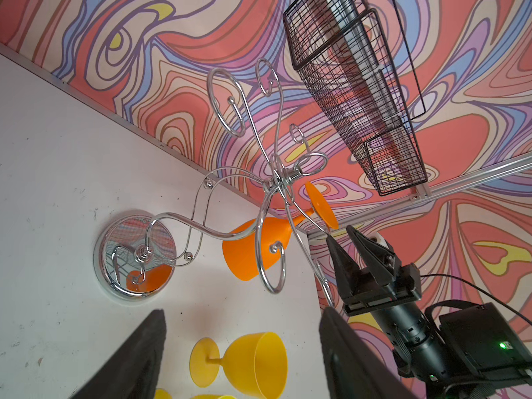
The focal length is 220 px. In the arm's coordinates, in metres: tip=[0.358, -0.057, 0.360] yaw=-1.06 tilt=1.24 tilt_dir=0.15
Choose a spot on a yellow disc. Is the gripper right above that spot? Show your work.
Yellow disc: pixel (202, 370)
Going straight down, the gripper lands at: (42, 355)
Gap right in the picture: about 0.262 m
Gap up in the picture: about -0.019 m
Picture right, in the arm's axes = (cos(yaw), sin(yaw)) = (cos(-1.06), sin(-1.06)) = (0.489, -0.872)
Picture up, in the arm's axes = (-sin(yaw), cos(yaw)) = (0.872, 0.489)
Move = gap right * picture right + gap up * picture up = 0.262 * (0.489, -0.872) + (-0.019) * (0.872, 0.489) = (0.112, -0.238) m
New position = tip + move = (0.358, -0.057) + (0.112, -0.238) = (0.470, -0.295) m
Distance to move = sqrt(0.112^2 + (-0.238)^2) = 0.263 m
Lined up (within 0.02 m)? 0.263 >= 0.02, so no
